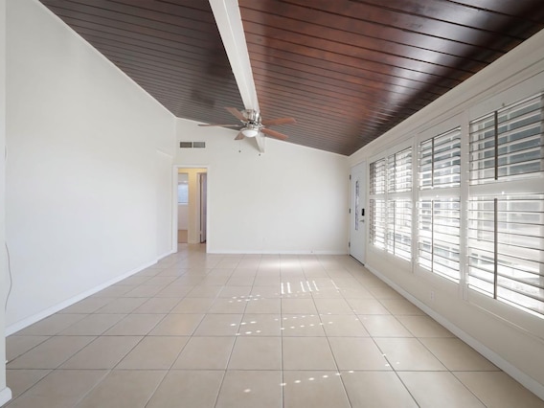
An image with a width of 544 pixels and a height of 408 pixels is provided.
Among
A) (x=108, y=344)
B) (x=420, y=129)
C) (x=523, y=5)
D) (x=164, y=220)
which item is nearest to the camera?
(x=523, y=5)

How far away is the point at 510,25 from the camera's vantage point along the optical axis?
1.77 m

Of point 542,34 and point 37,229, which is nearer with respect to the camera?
point 542,34

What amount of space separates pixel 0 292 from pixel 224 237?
5117 millimetres

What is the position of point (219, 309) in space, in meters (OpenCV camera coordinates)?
(-0.63, 1.30, 3.33)

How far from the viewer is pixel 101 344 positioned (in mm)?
2537

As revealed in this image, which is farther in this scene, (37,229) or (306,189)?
(306,189)

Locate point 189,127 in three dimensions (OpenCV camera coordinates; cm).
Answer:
(-202, -187, 667)

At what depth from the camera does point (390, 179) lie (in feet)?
14.3

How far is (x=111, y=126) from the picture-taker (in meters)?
4.22

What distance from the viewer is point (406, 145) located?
12.3ft

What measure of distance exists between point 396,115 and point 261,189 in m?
3.77

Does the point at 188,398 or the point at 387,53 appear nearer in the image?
the point at 188,398

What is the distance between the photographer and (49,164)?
10.1 feet

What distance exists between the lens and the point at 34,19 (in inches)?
114

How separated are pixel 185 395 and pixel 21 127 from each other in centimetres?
295

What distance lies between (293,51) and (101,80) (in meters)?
2.98

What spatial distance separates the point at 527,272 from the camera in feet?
6.05

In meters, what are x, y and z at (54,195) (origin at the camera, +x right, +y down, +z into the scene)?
(-2.49, -0.09, 3.15)

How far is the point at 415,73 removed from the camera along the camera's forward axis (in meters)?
2.57

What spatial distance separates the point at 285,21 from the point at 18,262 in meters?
3.40

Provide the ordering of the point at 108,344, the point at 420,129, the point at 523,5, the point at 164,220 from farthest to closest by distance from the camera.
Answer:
the point at 164,220 → the point at 420,129 → the point at 108,344 → the point at 523,5

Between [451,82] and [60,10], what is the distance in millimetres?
4175
